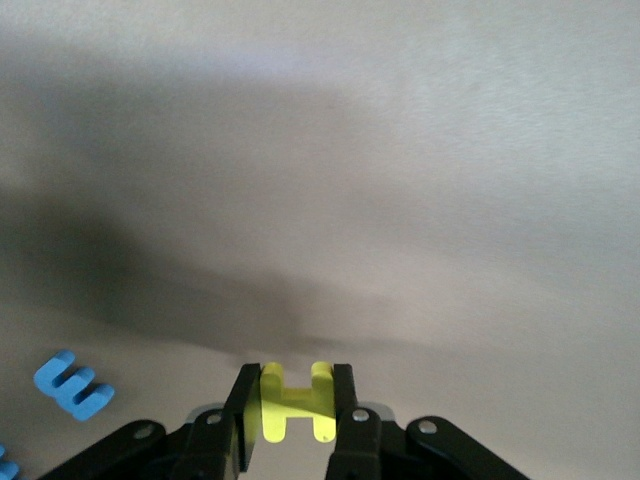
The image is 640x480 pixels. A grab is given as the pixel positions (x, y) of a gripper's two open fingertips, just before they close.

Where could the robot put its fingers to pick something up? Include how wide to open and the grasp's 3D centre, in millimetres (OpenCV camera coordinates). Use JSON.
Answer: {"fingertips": [[48, 405], [102, 362]], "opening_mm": 45, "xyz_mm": [-131, 76, 203]}

